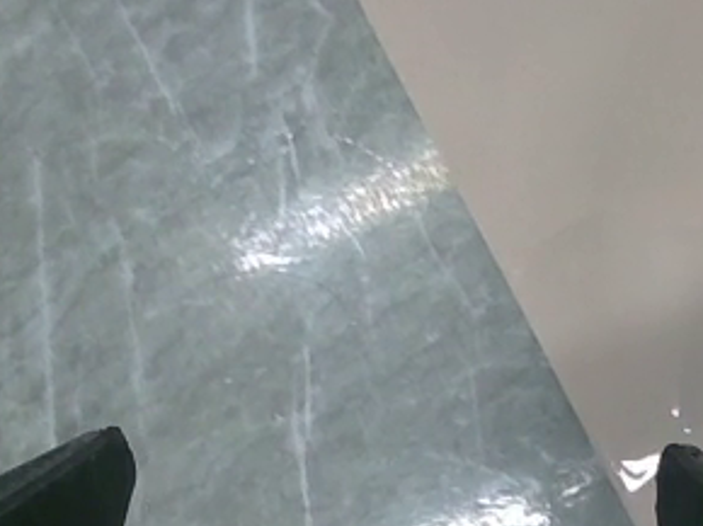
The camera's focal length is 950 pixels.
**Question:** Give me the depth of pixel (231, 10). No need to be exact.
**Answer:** 374 mm

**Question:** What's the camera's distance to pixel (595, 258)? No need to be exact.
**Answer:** 349 mm

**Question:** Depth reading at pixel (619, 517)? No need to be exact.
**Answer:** 349 mm

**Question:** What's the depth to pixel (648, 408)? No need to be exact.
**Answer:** 346 mm

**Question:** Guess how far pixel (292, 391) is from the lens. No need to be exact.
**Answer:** 372 mm

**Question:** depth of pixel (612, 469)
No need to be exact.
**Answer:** 349 mm

